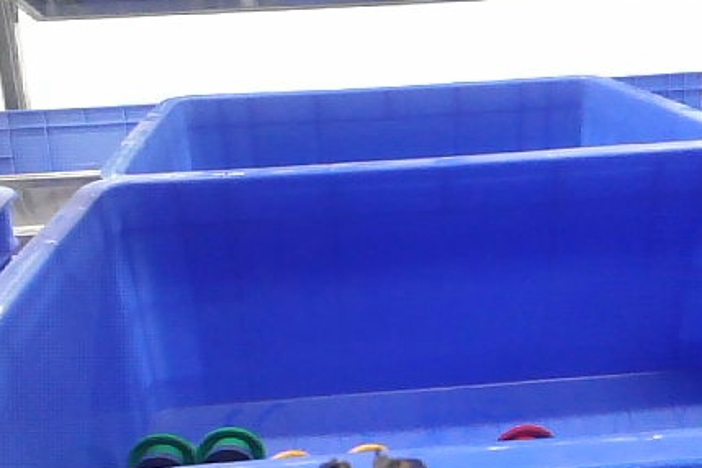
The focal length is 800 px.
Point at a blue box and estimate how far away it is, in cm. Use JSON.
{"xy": [261, 130], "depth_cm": 79.4}
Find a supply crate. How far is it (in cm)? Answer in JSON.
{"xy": [617, 298], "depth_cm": 53.6}
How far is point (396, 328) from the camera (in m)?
0.532
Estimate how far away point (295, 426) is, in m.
0.519
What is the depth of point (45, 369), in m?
0.343
